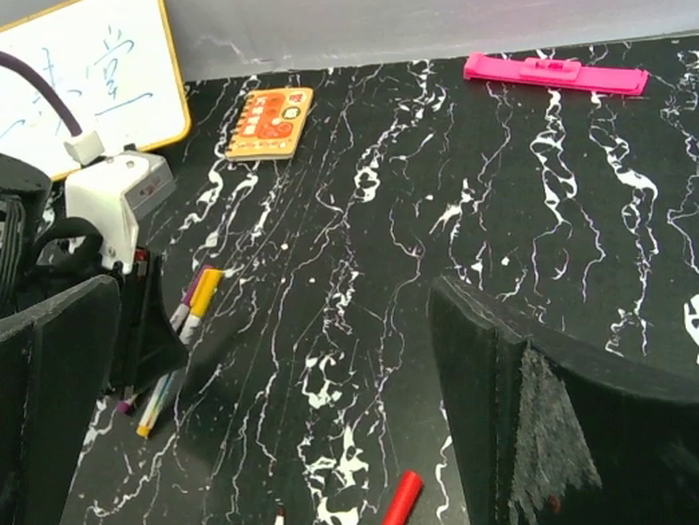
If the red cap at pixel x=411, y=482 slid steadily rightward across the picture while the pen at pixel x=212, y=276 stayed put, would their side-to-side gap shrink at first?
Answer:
no
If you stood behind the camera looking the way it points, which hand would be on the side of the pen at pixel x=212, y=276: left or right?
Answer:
left
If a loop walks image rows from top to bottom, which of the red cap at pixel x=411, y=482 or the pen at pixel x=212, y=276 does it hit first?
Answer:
the pen
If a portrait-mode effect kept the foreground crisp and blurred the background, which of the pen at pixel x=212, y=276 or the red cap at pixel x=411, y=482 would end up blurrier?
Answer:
the pen
